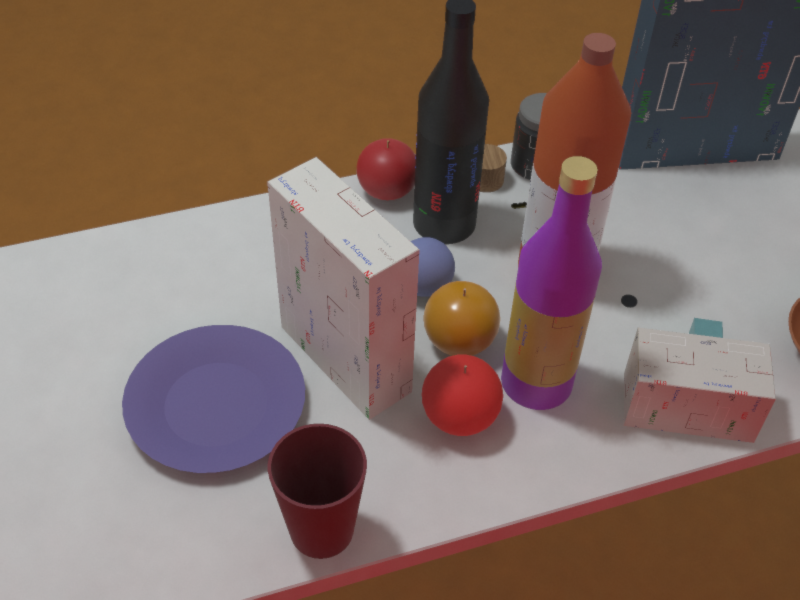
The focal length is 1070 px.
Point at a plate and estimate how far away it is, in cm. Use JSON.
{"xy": [213, 398], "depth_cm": 109.8}
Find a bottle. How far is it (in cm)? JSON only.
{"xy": [451, 135], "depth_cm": 112.9}
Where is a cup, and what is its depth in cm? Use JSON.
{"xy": [315, 480], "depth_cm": 99.8}
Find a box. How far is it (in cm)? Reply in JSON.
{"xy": [345, 285], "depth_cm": 97.3}
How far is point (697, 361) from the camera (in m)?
1.050
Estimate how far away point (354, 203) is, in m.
0.985
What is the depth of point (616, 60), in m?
2.860
